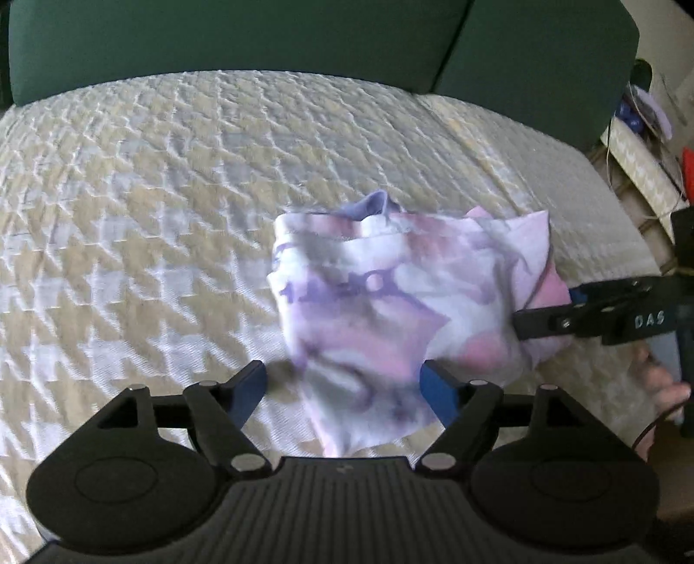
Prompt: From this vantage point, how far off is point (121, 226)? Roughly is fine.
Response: 0.17 m.

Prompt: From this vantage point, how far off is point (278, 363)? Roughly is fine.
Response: 0.16 m.

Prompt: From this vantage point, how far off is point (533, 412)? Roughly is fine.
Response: 0.07 m.

